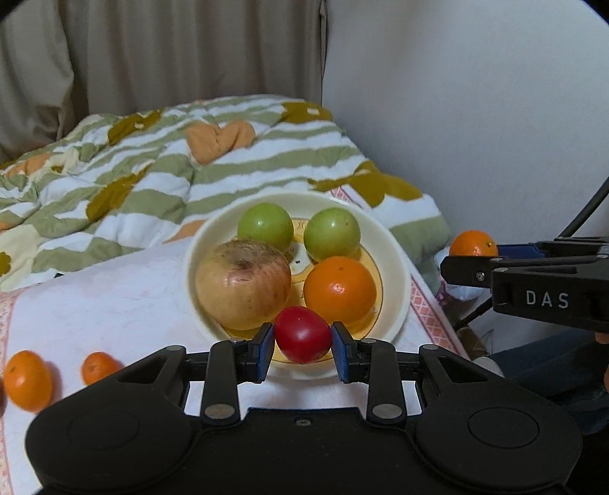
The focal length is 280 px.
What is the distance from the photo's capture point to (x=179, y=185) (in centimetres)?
60.3

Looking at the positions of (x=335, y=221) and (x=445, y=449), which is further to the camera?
(x=335, y=221)

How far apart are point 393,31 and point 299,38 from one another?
1.852 ft

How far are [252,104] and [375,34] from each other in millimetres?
528

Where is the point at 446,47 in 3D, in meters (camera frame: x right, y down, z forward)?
(0.360, -0.552, 0.488)

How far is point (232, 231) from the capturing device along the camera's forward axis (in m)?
0.278

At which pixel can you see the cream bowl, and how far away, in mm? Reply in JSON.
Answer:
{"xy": [400, 266], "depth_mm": 251}

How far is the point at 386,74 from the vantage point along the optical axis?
73.3 centimetres

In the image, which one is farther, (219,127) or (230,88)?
(230,88)

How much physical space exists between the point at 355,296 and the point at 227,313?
94 millimetres

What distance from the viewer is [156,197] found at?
0.538 metres

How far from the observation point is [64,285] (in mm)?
234

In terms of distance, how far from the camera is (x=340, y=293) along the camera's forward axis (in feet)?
0.683

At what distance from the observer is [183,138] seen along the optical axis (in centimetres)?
67.6

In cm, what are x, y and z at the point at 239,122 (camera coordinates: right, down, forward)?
(-19.4, -42.9, 76.3)

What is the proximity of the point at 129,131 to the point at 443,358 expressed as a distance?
1119mm

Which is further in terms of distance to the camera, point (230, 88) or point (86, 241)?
point (230, 88)

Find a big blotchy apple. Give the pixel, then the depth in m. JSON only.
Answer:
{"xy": [243, 284], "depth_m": 0.184}

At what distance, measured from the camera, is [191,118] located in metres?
0.823
